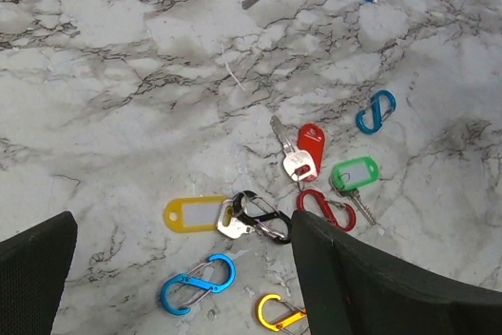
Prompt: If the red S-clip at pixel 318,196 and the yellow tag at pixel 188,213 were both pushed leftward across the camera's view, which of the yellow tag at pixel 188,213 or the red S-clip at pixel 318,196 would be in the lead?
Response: the yellow tag

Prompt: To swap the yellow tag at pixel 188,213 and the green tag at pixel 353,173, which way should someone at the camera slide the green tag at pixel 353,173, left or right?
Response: left

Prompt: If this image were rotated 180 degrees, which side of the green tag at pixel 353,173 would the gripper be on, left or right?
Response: right

